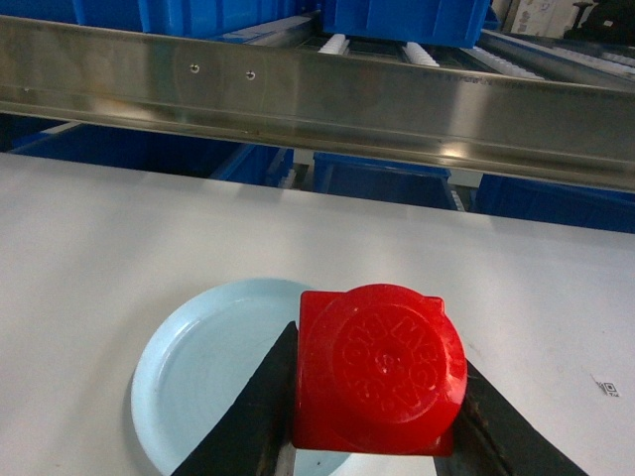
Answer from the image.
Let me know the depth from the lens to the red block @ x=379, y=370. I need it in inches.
About 2.6 inches.
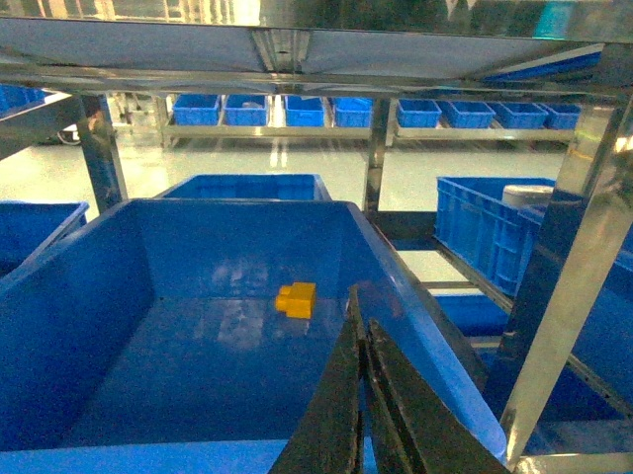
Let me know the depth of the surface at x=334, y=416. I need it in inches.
About 2.7 inches.
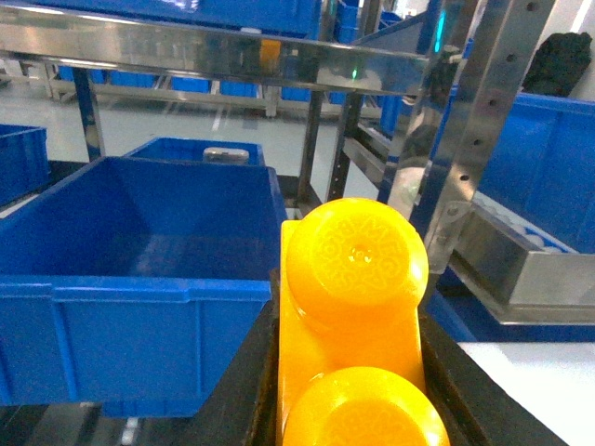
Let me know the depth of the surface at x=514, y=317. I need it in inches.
About 18.6 inches.
